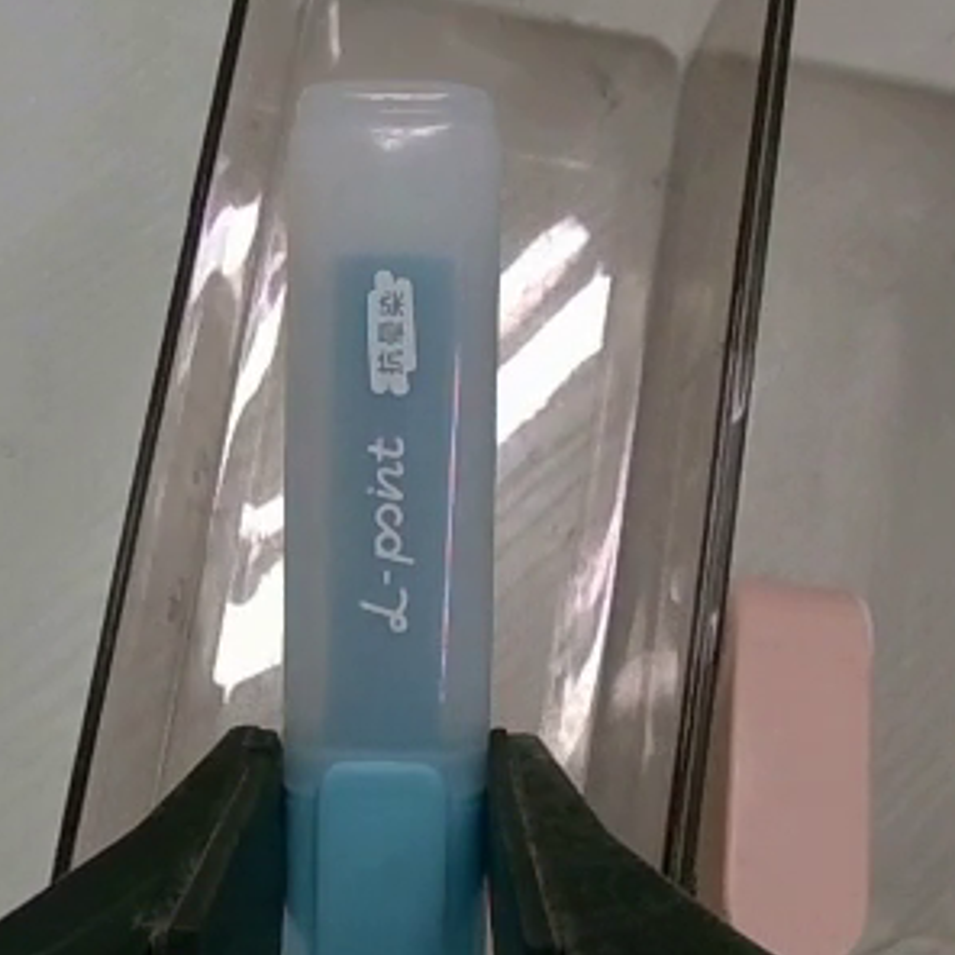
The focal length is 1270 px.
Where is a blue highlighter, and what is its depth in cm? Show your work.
Pixel: (395, 162)
Endpoints: (286, 605), (493, 609)
Size in pixels = √((493 − 286)² + (609 − 605)²) = 207 px
Real size ≈ 2.3 cm
Depth = focal length × real size ÷ size in pixels = 1270 × 2.3 ÷ 207 = 14.1 cm
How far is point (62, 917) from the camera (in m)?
0.090
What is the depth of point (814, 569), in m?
0.234
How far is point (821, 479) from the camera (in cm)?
23.7
